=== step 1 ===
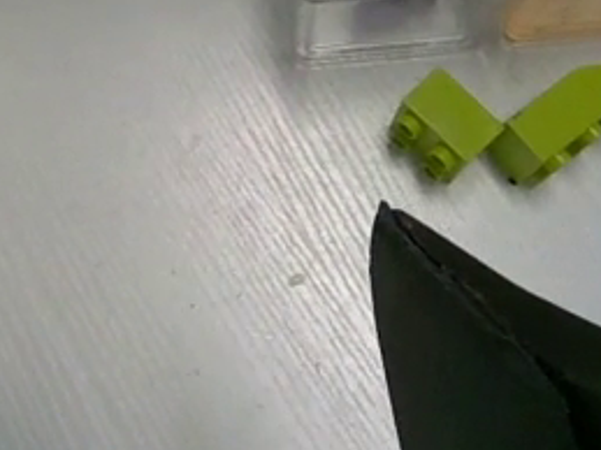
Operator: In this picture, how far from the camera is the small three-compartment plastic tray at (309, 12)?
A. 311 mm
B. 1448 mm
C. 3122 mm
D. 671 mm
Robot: A
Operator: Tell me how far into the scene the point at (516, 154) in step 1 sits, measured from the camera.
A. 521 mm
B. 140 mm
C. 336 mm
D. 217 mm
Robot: C
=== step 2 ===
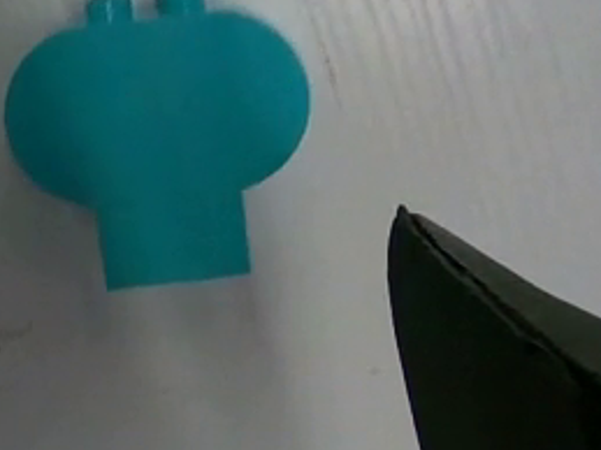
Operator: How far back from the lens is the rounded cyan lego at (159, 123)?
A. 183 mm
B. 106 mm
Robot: A
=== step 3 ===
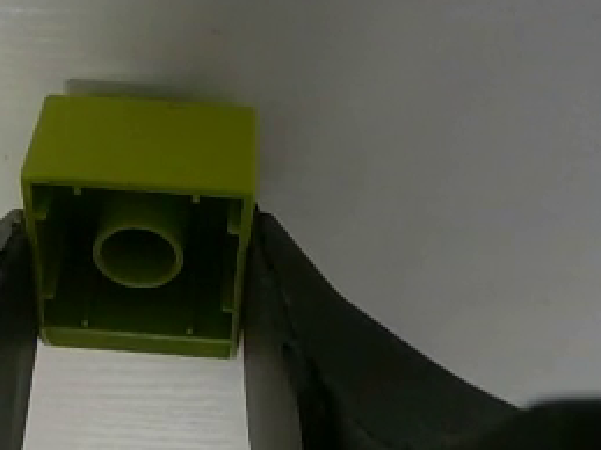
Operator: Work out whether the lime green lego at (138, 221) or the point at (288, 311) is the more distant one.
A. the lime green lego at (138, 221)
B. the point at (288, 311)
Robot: A
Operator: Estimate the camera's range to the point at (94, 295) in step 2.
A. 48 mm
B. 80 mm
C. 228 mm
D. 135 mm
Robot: C
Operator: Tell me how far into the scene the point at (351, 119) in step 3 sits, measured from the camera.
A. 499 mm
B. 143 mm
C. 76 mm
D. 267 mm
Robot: B
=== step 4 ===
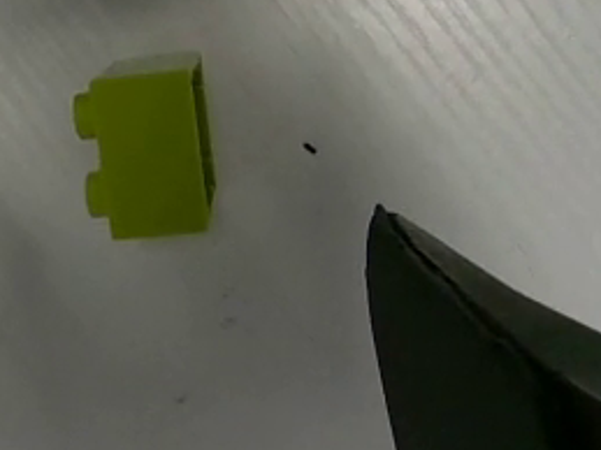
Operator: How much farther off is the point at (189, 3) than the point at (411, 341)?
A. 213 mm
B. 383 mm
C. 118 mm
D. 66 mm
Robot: D
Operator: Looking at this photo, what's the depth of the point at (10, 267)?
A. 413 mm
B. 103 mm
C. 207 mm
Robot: C
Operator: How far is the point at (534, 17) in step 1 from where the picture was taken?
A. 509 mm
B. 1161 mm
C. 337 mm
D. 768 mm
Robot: C
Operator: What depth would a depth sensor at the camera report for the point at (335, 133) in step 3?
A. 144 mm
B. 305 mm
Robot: A
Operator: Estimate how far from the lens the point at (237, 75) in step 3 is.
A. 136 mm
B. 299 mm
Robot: A
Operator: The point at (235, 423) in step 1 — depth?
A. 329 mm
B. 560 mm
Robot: A
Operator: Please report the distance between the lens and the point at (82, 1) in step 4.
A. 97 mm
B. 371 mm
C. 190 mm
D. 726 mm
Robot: C
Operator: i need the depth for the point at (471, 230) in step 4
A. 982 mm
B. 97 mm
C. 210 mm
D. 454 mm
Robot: C
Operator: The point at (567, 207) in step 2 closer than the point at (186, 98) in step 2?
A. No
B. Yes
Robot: A
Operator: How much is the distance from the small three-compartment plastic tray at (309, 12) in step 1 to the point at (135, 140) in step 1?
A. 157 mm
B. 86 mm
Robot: B
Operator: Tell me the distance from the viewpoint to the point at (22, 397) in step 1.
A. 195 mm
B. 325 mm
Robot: B
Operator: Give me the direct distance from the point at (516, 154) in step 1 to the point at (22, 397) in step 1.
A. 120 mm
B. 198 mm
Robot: B
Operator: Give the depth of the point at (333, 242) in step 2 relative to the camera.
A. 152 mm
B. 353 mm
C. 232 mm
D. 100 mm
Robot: C
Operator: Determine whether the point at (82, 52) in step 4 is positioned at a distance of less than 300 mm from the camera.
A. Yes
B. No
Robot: A
